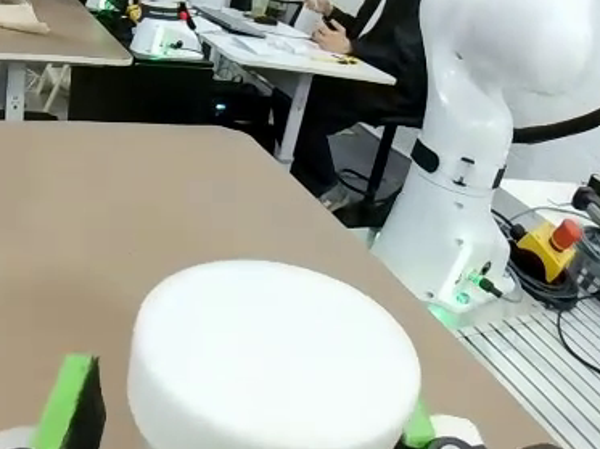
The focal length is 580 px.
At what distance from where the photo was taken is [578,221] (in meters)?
0.993

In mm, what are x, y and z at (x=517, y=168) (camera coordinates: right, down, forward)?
(1059, -266, 2698)

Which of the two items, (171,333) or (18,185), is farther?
(18,185)

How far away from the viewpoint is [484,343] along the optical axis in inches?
26.75

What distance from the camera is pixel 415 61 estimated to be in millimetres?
2222

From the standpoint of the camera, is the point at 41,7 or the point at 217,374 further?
the point at 41,7

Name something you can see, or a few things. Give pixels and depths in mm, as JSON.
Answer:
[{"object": "cap", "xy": [271, 380], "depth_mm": 102}]

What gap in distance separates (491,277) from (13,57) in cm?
120.4

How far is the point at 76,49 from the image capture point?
4.698 ft

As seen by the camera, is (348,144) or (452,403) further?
(348,144)

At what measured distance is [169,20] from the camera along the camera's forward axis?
1551mm

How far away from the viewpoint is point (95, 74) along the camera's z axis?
171.4 cm

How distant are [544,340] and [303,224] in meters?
0.402

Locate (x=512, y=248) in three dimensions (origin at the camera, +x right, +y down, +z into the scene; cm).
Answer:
(33.0, 3.8, 86.7)

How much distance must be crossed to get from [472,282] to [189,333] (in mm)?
646

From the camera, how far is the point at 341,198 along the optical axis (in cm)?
287.5

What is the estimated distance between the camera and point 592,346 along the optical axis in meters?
0.736

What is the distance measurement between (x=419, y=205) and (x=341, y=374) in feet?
1.961
